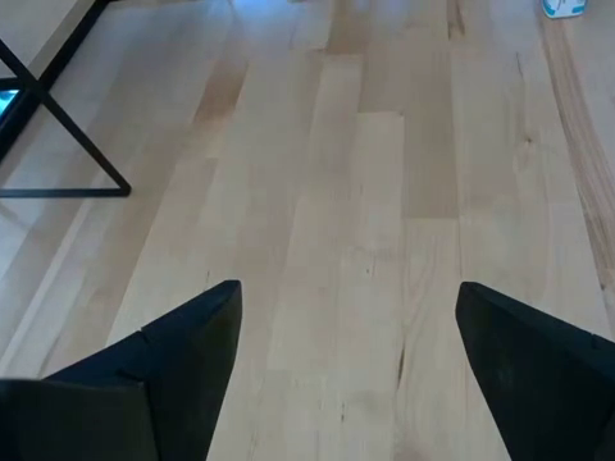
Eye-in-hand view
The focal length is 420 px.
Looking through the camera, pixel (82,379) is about 6.1 cm away.
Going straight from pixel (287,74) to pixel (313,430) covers 38.3 cm.
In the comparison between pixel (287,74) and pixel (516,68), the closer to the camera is pixel (516,68).
